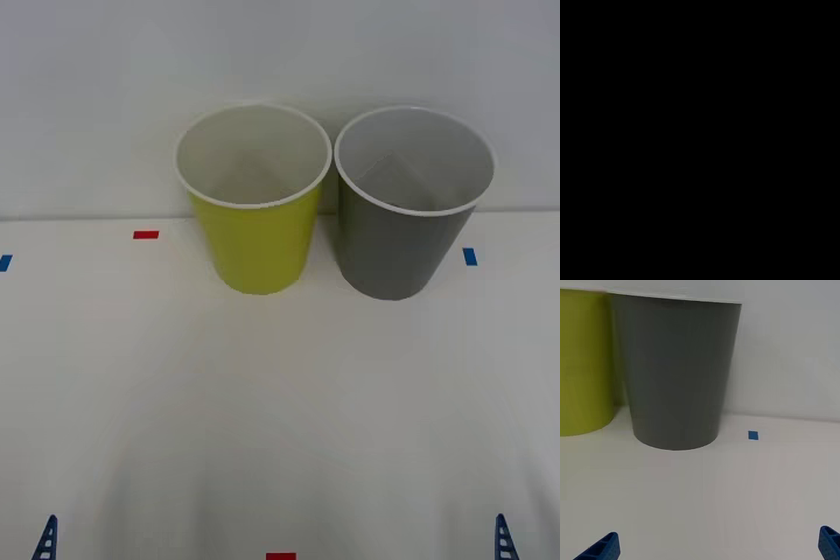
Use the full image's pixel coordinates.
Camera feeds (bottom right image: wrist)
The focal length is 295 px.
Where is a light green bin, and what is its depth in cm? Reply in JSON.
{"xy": [575, 363], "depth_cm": 45.5}
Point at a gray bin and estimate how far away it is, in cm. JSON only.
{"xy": [680, 374], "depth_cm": 42.5}
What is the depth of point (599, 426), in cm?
54.6
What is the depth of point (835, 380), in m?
0.626
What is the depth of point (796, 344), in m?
0.589
